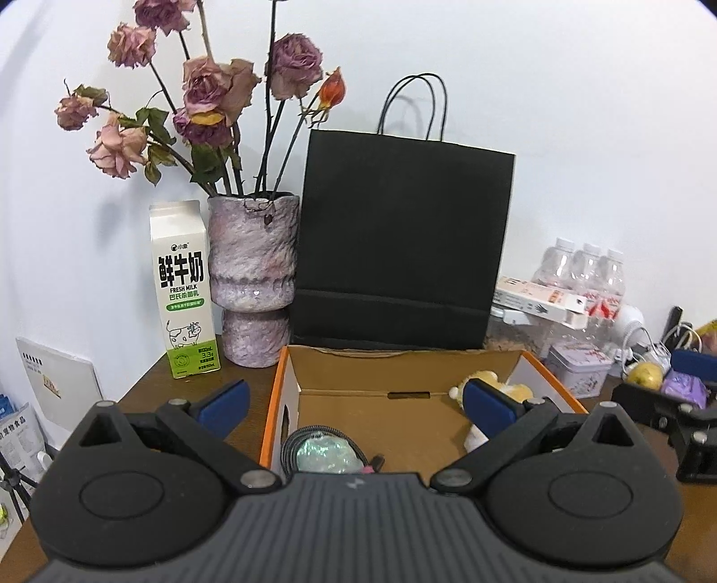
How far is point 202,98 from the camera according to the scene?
0.253 metres

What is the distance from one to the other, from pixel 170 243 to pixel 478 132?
45.7 cm

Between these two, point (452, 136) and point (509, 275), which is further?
point (509, 275)

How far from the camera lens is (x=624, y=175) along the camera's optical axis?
43.2 cm

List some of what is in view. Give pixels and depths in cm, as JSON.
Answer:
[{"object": "cardboard box", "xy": [274, 404], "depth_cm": 28.6}, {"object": "crinkly green wrapper", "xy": [327, 453], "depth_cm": 26.1}, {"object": "vase", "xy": [253, 269], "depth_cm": 39.7}, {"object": "small tin", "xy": [578, 366], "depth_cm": 40.8}, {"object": "milk carton", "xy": [184, 292], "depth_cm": 38.2}, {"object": "black paper bag", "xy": [403, 238], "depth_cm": 39.2}]

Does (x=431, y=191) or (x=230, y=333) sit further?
(x=230, y=333)

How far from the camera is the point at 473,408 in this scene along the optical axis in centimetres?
12.8

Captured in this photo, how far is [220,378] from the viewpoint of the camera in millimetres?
426

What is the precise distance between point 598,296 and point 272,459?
0.549m

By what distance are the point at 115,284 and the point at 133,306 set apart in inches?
2.47

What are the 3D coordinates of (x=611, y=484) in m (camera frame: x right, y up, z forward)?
(0.052, -0.037, 0.045)

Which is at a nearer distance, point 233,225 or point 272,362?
point 233,225

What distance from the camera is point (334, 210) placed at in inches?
15.26

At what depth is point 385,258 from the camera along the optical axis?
40.2cm

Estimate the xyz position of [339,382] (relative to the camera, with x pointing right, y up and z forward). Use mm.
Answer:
(-21, -105, 415)

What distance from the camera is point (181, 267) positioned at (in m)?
0.370

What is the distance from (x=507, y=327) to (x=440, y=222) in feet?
0.590

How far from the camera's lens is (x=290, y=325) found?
44.1 centimetres
